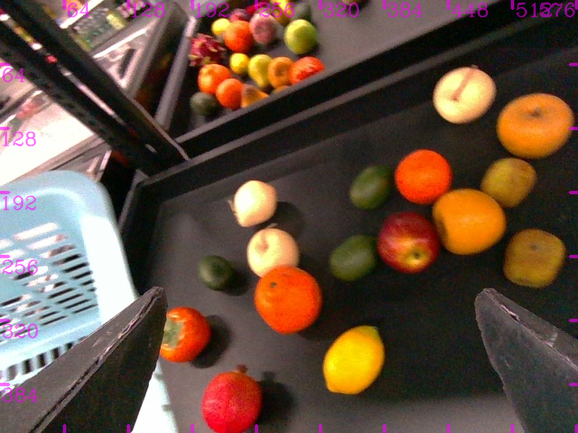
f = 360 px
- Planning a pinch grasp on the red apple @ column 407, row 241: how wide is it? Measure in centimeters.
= 8.0
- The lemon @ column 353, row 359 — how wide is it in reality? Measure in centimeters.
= 7.4
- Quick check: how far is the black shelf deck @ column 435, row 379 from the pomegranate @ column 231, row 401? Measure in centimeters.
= 25.4
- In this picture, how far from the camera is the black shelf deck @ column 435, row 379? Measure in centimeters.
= 42.5
